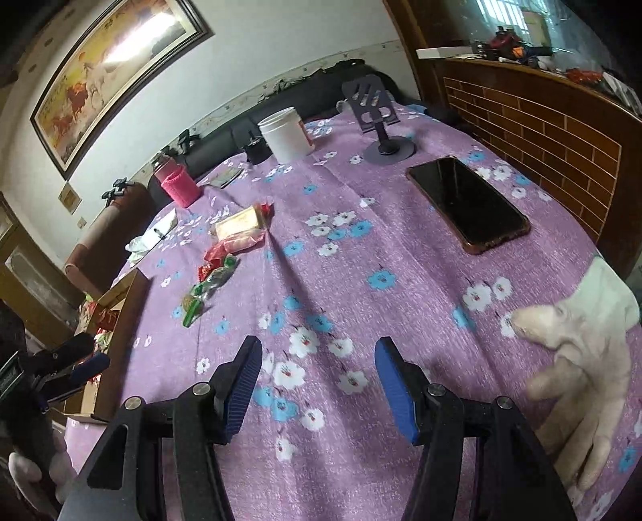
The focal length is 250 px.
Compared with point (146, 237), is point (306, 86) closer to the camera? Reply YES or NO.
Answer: NO
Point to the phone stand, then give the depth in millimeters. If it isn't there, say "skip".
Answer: (385, 120), 293 millimeters
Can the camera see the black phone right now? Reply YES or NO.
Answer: YES
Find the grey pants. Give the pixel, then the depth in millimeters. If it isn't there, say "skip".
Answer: skip
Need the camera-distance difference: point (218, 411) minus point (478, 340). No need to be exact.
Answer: -72 millimeters
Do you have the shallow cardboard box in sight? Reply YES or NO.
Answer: YES
